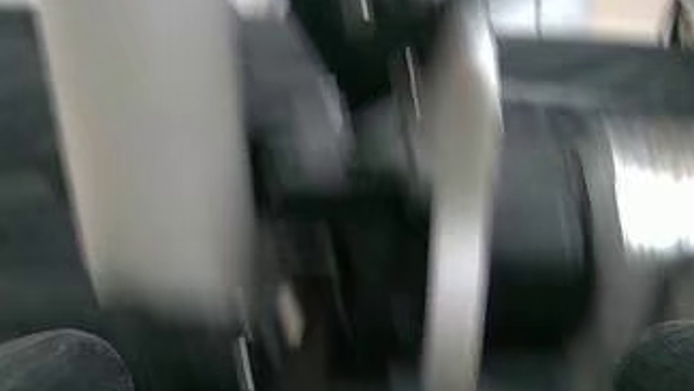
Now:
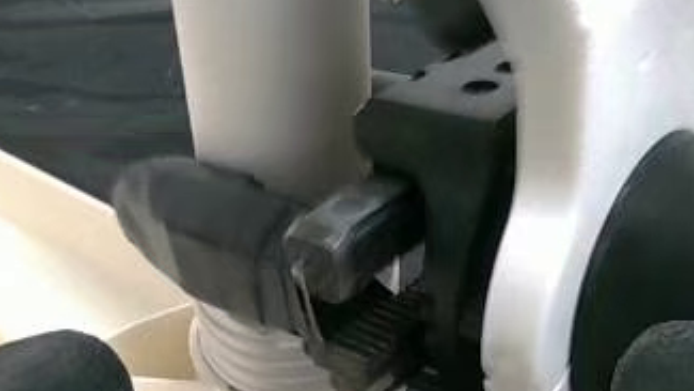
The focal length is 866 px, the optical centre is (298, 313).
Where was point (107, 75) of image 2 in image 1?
out of view
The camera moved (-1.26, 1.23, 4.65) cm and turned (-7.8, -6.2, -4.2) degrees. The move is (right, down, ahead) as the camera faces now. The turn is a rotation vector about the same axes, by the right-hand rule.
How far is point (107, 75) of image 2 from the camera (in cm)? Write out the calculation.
Match in image 1: out of view, so can't triangulate
Estimated depth ≈ 40.2 cm
